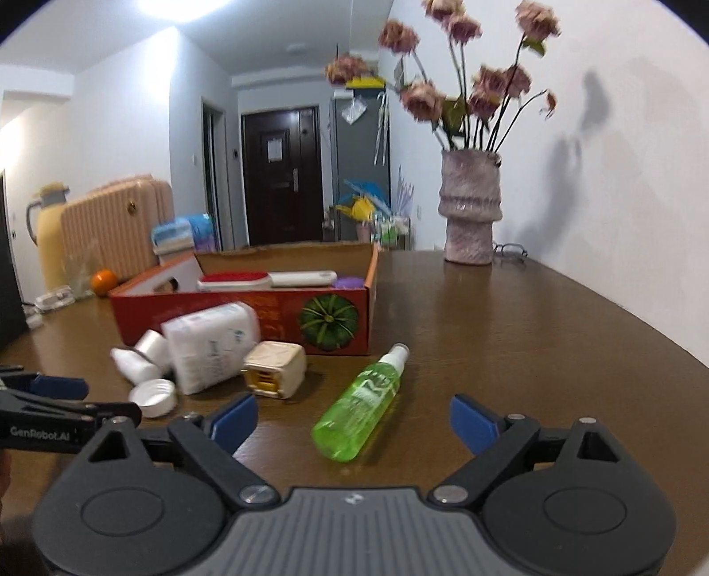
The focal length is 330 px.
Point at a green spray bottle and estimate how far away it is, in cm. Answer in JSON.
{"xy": [361, 406], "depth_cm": 20.9}
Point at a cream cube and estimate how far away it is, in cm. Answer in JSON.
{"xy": [275, 370], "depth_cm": 25.2}
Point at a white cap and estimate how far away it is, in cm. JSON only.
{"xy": [153, 399], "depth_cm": 23.3}
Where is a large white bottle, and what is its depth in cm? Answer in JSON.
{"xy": [154, 350], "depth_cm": 27.0}
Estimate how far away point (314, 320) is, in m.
0.314
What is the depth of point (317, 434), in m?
0.197
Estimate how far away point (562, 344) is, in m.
0.327
